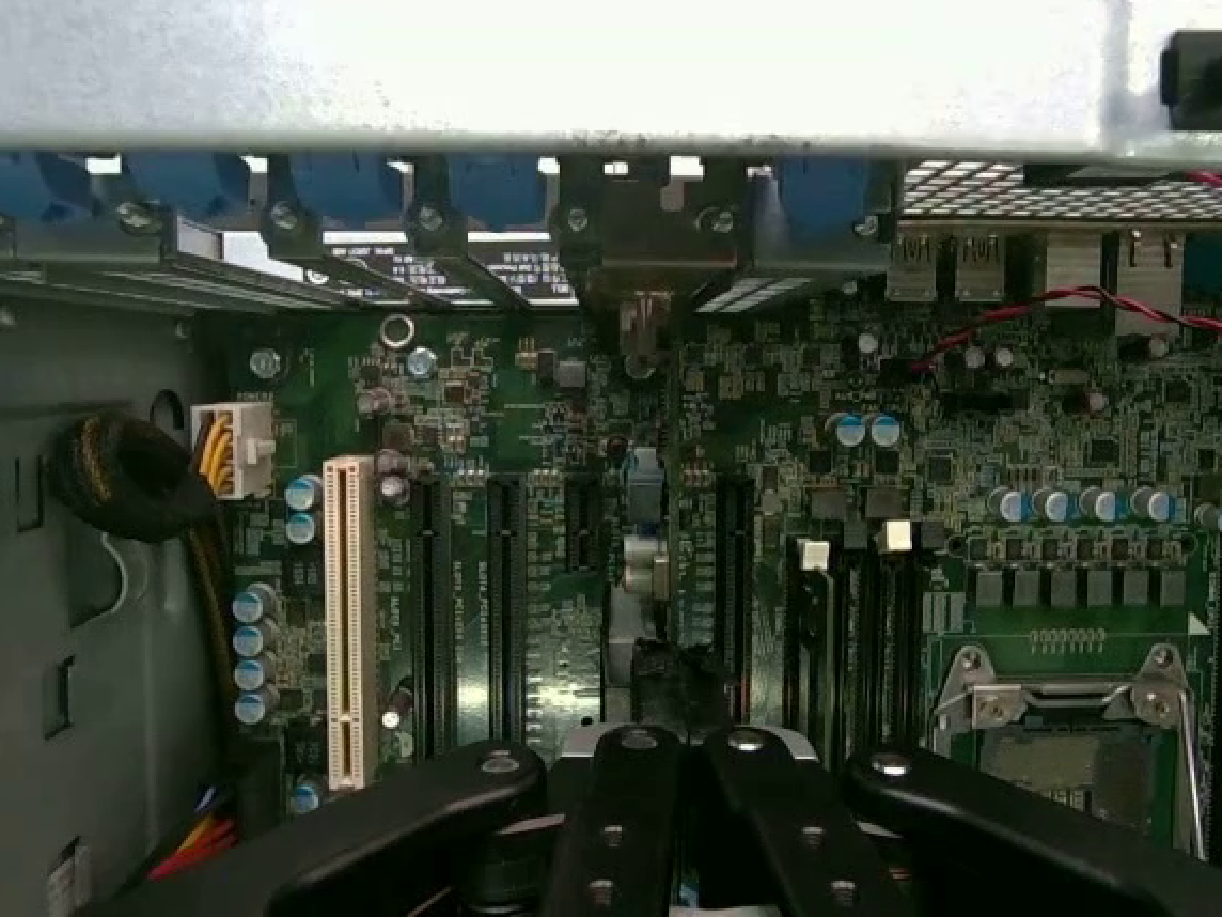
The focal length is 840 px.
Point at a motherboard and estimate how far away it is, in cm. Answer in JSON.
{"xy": [953, 548], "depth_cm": 23.2}
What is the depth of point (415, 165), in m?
0.113
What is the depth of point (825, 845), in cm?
8.3
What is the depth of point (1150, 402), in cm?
23.3
